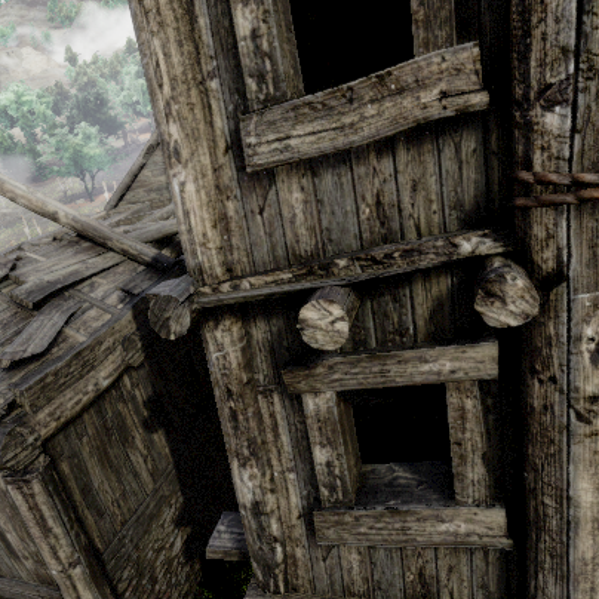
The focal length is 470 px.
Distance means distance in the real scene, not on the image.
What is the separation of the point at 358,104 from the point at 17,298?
6.73 metres

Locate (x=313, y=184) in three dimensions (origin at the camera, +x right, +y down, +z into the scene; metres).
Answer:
(0.08, -0.70, 2.89)

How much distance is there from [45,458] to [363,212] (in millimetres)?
5528

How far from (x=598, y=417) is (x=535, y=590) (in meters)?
1.44

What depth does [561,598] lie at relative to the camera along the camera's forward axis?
10.3ft

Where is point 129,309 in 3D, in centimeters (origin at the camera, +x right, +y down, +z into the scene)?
(-299, 16, 813)

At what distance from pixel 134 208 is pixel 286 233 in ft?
57.8

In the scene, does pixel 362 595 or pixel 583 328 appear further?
pixel 362 595

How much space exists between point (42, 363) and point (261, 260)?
505 cm

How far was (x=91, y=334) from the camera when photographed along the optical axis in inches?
292

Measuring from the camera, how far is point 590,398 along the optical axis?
104 inches

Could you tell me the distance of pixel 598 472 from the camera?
2785 millimetres

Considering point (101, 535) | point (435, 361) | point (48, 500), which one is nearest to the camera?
point (435, 361)

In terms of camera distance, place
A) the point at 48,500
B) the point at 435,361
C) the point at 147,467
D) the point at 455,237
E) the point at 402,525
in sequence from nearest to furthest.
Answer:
the point at 455,237
the point at 435,361
the point at 402,525
the point at 48,500
the point at 147,467

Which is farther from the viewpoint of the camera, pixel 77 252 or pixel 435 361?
pixel 77 252

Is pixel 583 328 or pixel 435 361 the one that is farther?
pixel 435 361

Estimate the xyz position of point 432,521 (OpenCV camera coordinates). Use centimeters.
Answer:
(93, 156, 341)

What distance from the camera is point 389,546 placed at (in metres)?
3.57

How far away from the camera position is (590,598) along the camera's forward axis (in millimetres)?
3078

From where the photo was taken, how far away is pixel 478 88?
2445 millimetres

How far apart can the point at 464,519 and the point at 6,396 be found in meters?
5.63

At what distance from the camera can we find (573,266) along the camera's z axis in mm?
2436

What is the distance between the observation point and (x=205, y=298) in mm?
3087
